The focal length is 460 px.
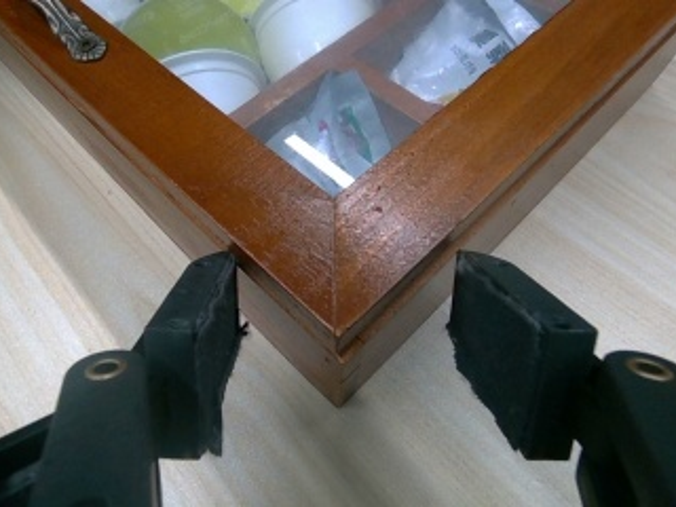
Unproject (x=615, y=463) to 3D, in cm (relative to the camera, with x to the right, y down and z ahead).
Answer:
(3.7, 2.8, 6.3)

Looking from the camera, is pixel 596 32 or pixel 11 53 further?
pixel 11 53

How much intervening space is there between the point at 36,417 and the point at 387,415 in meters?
0.105

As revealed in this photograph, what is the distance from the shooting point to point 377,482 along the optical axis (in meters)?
0.127

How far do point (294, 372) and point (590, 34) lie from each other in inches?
4.53

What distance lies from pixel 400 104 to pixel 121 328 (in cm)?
11.1

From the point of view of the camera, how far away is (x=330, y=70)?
132 millimetres

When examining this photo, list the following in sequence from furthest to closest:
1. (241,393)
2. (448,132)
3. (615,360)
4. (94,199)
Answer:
(94,199) > (241,393) > (448,132) > (615,360)

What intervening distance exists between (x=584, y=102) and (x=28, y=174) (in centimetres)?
19.2

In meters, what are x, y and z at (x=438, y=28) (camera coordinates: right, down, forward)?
(0.032, -0.072, 0.148)

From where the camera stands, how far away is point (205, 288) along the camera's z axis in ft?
0.245

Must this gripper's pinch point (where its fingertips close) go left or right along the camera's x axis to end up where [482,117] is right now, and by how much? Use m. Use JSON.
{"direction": "right", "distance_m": 0.028}

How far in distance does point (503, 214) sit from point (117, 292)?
0.124 metres

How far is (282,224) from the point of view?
0.264 ft

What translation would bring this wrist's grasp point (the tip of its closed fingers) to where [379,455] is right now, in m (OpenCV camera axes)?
(0.011, 0.051, 0.018)

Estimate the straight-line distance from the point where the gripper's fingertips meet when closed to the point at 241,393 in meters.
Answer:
0.053

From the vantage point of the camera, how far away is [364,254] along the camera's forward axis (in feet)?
0.255

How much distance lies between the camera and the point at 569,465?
128 millimetres

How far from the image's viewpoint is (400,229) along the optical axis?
0.080 metres

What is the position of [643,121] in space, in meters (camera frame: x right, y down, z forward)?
(0.124, -0.054, 0.195)

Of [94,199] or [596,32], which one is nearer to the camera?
[596,32]

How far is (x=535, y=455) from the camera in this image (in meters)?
0.077

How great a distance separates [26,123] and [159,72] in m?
0.135

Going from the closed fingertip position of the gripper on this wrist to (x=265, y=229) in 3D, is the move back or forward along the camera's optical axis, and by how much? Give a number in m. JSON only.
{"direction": "back", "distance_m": 0.032}

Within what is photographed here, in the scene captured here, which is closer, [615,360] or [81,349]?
[615,360]

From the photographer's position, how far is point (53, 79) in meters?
0.105

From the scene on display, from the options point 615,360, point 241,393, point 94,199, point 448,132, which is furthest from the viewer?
point 94,199
